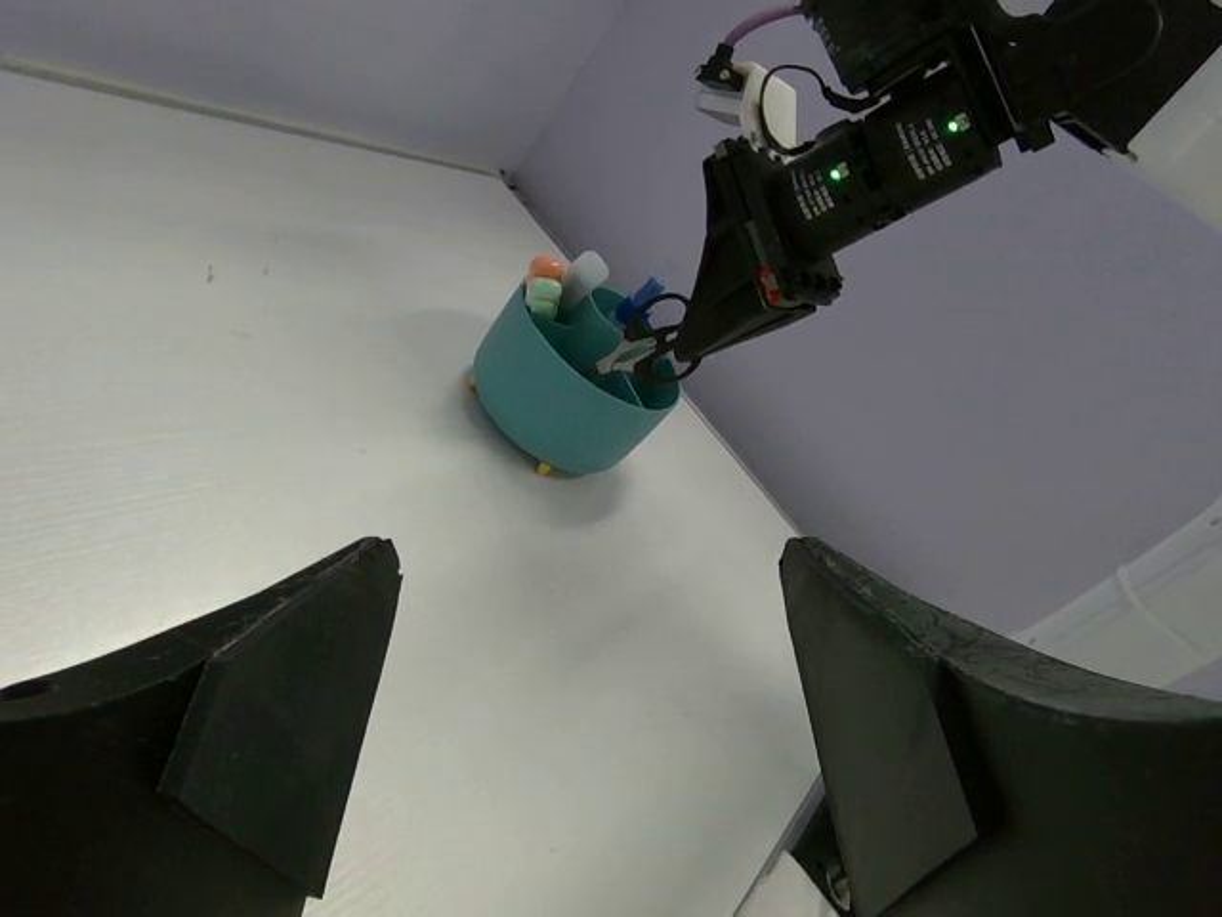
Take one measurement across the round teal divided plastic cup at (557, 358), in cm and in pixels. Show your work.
Actual span ≈ 13.7 cm
Opposite edges: (507, 308), (640, 442)
Apparent span = √((640 - 507)² + (442 - 308)²) = 189 px
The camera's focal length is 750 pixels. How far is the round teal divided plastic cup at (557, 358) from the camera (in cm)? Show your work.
Distance from the camera = focal length · actual span / apparent span = 750 · 13.7 / 189 = 54.4 cm
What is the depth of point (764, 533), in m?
0.737
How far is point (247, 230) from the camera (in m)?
0.538
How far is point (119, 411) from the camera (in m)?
0.379
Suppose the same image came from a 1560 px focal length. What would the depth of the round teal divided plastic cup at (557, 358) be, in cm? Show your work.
Distance from the camera = focal length · actual span / apparent span = 1560 · 13.7 / 189 = 113.1 cm
